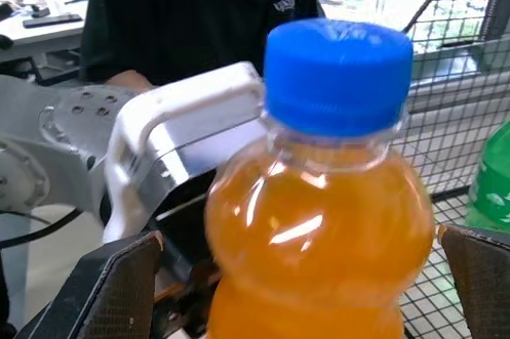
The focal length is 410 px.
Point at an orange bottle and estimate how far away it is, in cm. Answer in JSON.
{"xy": [321, 223], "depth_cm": 8.4}
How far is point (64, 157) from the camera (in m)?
0.183
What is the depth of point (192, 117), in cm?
11.6
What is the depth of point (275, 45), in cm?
7.0
